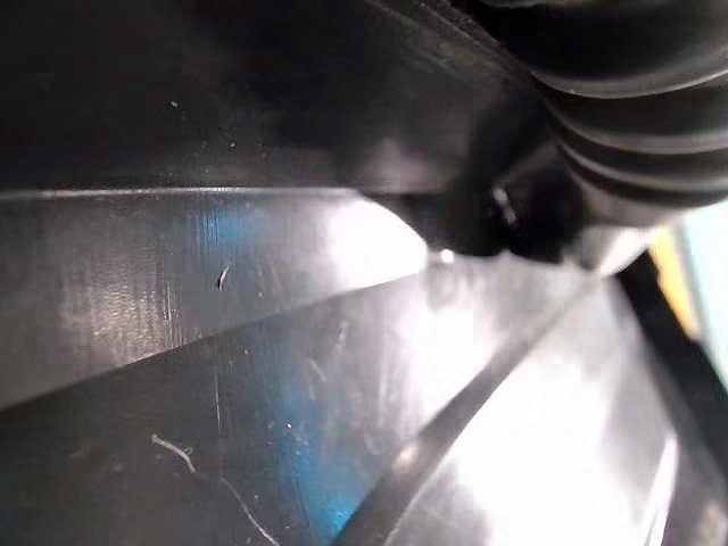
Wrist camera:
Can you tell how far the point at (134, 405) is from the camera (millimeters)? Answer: roughly 99 mm
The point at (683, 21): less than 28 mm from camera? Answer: no
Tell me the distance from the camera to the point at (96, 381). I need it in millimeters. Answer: roughly 102 mm
